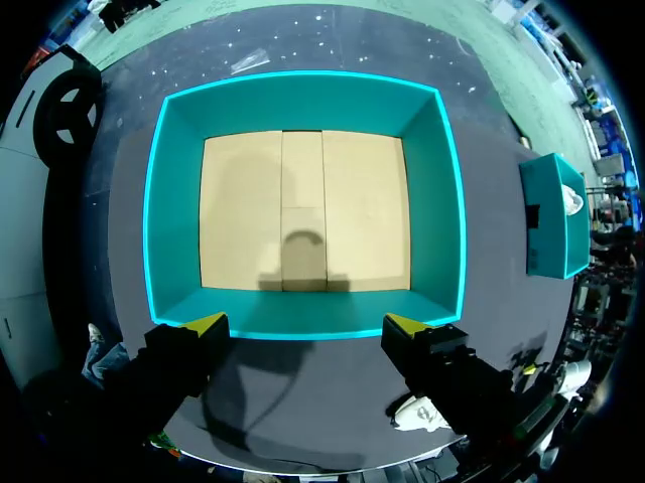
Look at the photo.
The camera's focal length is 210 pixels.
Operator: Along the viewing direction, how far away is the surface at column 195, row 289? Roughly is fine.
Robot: 30 centimetres
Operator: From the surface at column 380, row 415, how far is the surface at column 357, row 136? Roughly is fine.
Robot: 57 centimetres
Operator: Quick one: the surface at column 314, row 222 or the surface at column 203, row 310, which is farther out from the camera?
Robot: the surface at column 314, row 222
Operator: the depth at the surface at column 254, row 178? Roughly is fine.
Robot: 32 centimetres
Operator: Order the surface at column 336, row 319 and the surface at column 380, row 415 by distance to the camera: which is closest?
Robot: the surface at column 336, row 319
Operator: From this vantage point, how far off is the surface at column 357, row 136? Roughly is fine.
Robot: 33 centimetres
